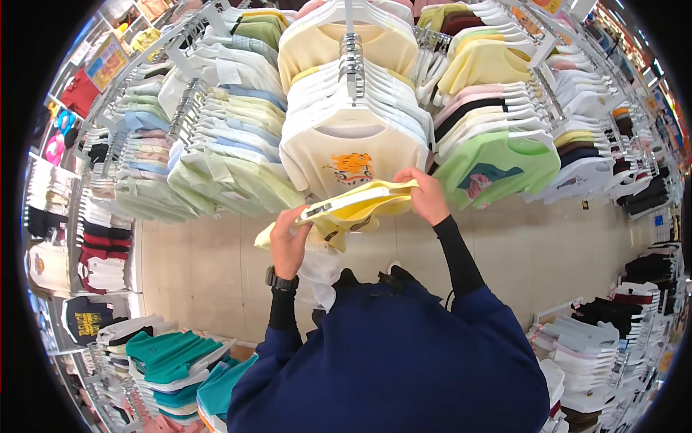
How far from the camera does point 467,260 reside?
0.40 meters

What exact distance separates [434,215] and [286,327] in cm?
36.5

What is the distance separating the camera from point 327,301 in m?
0.56

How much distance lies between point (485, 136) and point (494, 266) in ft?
4.91

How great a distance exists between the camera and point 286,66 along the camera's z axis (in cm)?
51.2

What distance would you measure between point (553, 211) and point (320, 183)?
231.9 cm

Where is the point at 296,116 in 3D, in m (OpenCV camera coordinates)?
(-0.181, -0.294, 0.535)

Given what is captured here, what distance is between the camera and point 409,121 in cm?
52.3

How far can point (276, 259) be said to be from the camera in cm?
37.9

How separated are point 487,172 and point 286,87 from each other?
78.1cm

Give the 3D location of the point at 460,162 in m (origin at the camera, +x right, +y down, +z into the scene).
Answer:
(0.307, -0.192, 0.625)

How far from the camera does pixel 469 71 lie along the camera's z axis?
19.16 inches

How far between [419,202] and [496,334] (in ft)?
0.88

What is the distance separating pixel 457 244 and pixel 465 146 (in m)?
0.34

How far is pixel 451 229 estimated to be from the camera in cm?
40.0

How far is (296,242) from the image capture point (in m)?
0.39

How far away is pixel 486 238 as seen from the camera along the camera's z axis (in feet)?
5.10

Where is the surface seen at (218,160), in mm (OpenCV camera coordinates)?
(-396, -175, 497)
